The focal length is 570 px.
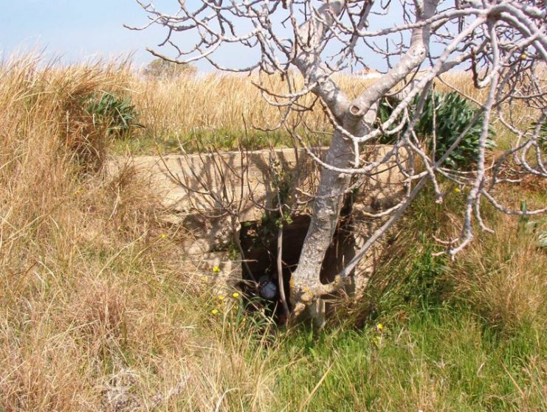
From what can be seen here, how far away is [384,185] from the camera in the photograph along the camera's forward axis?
513cm

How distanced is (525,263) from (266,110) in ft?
10.4

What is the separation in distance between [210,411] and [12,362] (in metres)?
1.01

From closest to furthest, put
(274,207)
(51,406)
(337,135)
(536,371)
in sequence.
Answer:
(51,406) → (536,371) → (337,135) → (274,207)

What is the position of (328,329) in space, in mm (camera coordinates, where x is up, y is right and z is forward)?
(-1009, 445, 4633)

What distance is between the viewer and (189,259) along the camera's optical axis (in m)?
4.62

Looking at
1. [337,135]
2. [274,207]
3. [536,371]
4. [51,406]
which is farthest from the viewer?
[274,207]

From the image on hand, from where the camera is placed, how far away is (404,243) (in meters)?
4.72

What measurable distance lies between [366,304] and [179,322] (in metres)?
1.57

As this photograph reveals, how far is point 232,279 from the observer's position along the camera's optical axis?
4.76 metres

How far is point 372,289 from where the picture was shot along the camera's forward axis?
15.1 ft

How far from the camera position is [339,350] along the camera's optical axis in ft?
13.3

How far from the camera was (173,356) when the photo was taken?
10.8ft

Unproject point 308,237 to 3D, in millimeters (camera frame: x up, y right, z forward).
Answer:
(-244, 272, 4375)

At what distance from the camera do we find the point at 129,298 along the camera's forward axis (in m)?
3.49

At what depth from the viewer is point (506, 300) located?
378cm

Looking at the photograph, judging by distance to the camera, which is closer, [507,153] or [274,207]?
[507,153]

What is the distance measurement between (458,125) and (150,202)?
2.74m

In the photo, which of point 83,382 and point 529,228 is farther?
point 529,228

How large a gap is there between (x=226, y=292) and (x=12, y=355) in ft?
6.19

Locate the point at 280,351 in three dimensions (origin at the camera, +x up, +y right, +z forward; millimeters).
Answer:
(-1057, 53, 4117)

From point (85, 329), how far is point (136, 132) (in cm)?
255
